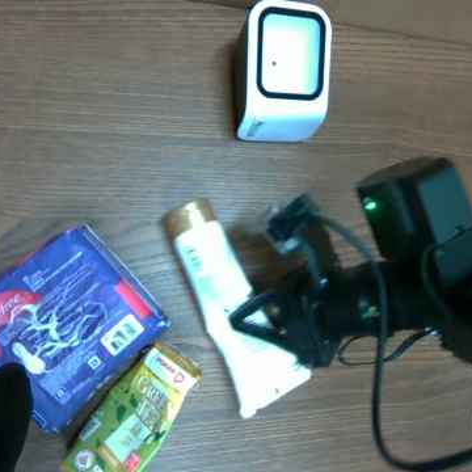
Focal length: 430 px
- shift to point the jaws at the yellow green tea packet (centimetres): 10.0 left; 23.2 down
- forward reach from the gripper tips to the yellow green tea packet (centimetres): 18.5
